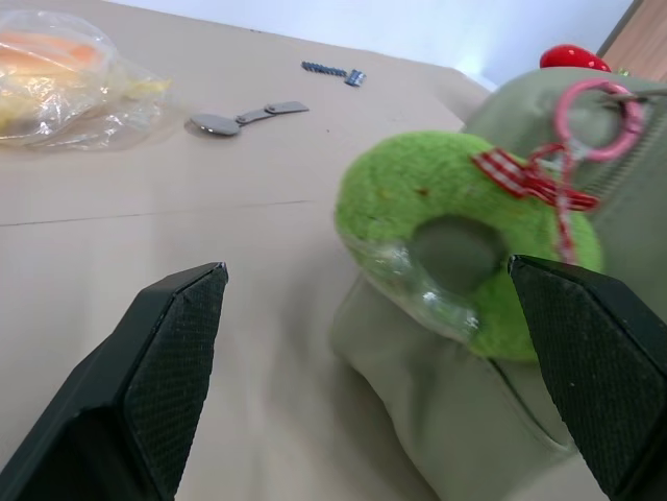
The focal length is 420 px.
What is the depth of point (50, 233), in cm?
19.9
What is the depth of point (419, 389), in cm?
15.4
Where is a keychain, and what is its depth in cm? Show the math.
Pixel: (459, 251)
Edges: (421, 131), (601, 264)
Apparent span = √((601 - 421)² + (264 - 131)²) = 224 px
Physical span ≈ 6.2 cm
Distance = focal length × physical span / apparent span = 420 × 6.2 / 224 = 11.6 cm
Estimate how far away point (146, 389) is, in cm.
6.2
